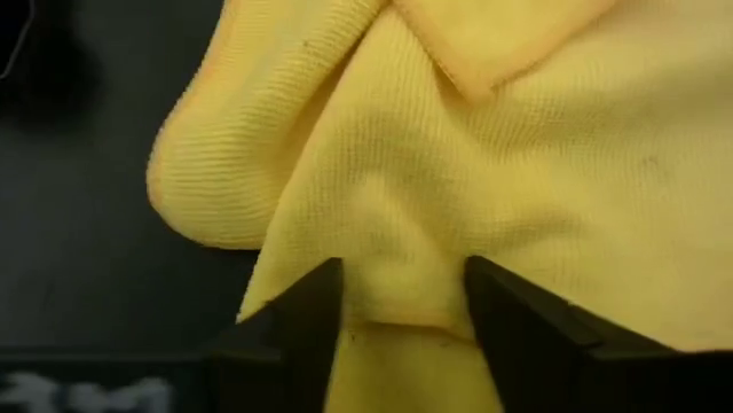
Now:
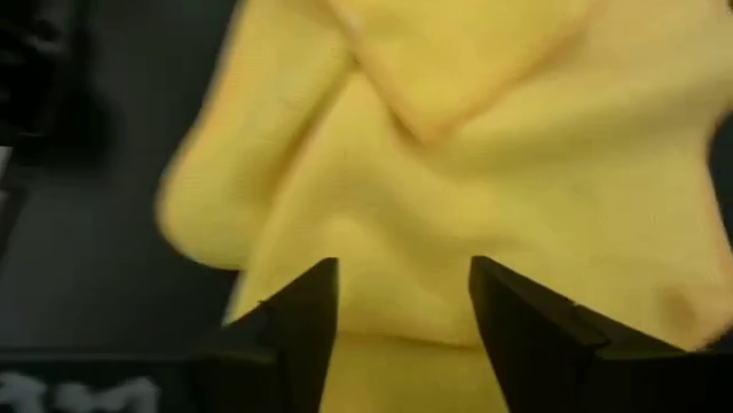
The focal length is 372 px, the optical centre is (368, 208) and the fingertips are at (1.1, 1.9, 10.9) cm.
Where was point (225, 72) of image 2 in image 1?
[234, 9]
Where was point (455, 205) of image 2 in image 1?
[504, 179]
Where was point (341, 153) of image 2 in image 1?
[371, 112]
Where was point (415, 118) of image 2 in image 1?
[460, 73]
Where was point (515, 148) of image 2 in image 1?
[579, 115]
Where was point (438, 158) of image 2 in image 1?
[484, 123]
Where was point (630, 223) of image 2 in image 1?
[711, 210]
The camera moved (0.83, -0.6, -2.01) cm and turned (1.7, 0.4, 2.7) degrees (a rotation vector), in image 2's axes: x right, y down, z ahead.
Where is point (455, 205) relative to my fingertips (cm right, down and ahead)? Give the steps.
In image 1: (504, 179)
Lens distortion: small
Without the rotation = (504, 179) rotated by (-1.7, -0.4, -2.7) degrees = (500, 184)
Shift in x = 500 - 455 = 45 px
Pixels from centre = 500 - 368 = 132 px
Depth = (focal length · move right - pixels from centre · move ahead) / shift = (372 · 0.83 - 132 · (-2.01)) / 45 = (308.76 - (-265.32)) / 45 = 574.08 / 45 = 12.8 cm
Right of the camera = (x - centre x) · depth / focal length = (455 - 368) · 12.8 / 372 = 3.0 cm
Down from the camera = (y - centre y) · depth / focal length = (205 - 208) · 12.8 / 372 = -0.1 cm
Offset = (right, down, depth) - fingertips = (3.0, -0.1, 12.8) - (1.1, 1.9, 10.9) = (1.9, -2.0, 1.9) cm
Would the fingertips close on that exact spot? no
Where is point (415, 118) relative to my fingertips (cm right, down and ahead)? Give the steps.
In image 1: (460, 73)
Lens distortion: small
Without the rotation = (460, 73) rotated by (-1.7, -0.4, -2.7) degrees = (450, 82)
Shift in y = 82 - 118 = -36 px
Pixels from centre = 82 - 208 = -126 px
Depth = (focal length · move down - pixels from centre · move ahead) / shift = (372 · (-0.6) - (-126) · (-2.01)) / (-36) = (-223.2 - 253.26) / (-36) = -476.46 / (-36) = 13.2 cm
Right of the camera = (x - centre x) · depth / focal length = (415 - 368) · 13.2 / 372 = 1.7 cm
Down from the camera = (y - centre y) · depth / focal length = (118 - 208) · 13.2 / 372 = -3.2 cm
Offset = (right, down, depth) - fingertips = (1.7, -3.2, 13.2) - (1.1, 1.9, 10.9) = (0.6, -5.1, 2.3) cm
Would the fingertips close on that exact spot? no
